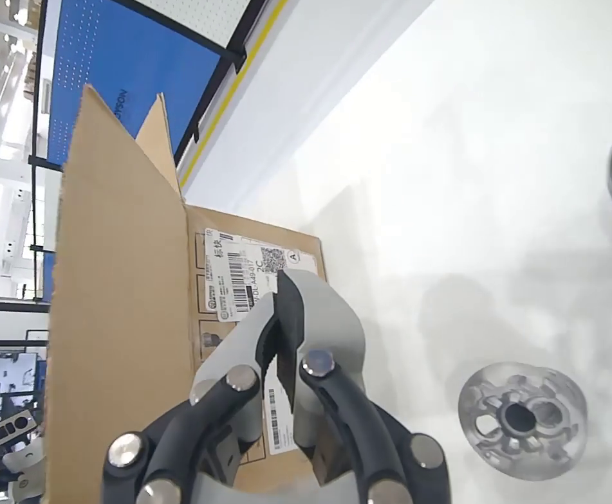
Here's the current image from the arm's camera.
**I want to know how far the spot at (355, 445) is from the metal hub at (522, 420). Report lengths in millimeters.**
137 millimeters

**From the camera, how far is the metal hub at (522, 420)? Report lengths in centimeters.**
15.1 centimeters

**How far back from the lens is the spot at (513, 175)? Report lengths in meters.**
0.220 meters

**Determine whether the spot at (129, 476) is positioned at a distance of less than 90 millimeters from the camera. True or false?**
true

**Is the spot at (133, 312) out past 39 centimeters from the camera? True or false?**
false

